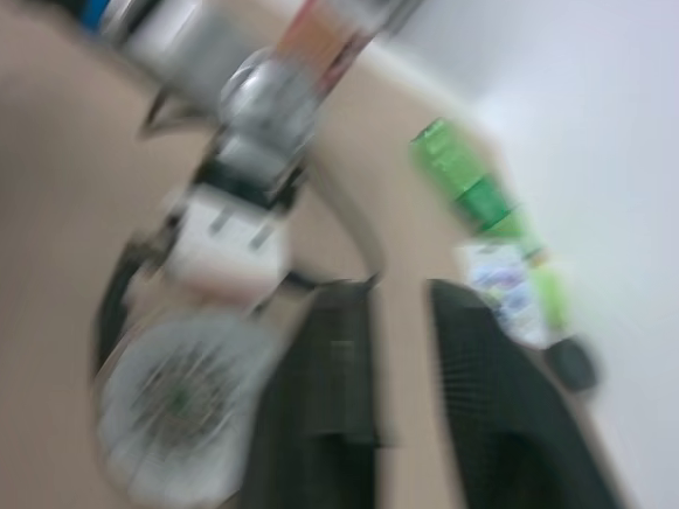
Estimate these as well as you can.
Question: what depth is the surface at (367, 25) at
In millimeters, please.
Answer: 383

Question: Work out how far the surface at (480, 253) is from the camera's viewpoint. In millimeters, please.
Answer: 589

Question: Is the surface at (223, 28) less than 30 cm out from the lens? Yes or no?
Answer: Yes

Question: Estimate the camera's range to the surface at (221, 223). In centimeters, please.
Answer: 20.2

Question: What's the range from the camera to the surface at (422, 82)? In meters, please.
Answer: 0.808

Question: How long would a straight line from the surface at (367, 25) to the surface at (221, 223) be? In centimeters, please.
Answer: 26.5

